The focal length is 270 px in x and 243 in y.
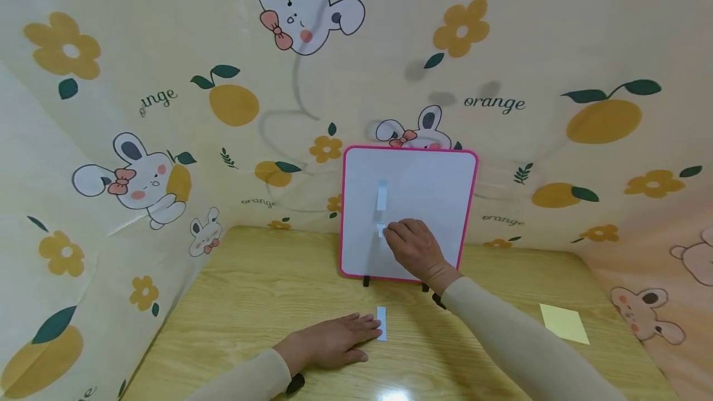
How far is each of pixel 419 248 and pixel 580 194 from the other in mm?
371

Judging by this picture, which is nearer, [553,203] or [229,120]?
[229,120]

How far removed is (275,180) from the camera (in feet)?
2.084

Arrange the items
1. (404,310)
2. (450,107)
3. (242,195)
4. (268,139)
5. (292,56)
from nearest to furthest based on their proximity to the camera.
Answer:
(292,56), (450,107), (268,139), (404,310), (242,195)

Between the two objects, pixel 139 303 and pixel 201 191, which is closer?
pixel 139 303

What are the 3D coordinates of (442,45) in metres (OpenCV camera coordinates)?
(0.134, -0.250, 0.388)

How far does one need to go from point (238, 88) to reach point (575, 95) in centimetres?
52.7

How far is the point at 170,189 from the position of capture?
1.757 ft

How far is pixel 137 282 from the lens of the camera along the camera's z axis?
0.504m

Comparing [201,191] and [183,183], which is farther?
[201,191]

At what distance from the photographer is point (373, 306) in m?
0.606

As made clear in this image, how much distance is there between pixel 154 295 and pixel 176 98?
17.03 inches

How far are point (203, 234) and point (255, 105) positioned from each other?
0.427 m

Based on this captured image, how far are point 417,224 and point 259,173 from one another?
1.224ft

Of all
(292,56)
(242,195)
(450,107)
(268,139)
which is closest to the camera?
(292,56)

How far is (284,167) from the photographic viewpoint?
0.600 meters

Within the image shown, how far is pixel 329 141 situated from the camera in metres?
0.547

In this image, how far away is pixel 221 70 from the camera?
1.339 feet

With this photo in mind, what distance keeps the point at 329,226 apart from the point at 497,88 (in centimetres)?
54.2

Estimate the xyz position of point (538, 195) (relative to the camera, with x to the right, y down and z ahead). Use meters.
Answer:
(0.408, -0.013, 0.576)

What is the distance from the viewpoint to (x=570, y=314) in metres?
0.579

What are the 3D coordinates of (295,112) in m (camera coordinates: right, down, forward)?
(-0.101, -0.178, 0.487)

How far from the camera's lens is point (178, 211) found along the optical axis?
57.7cm
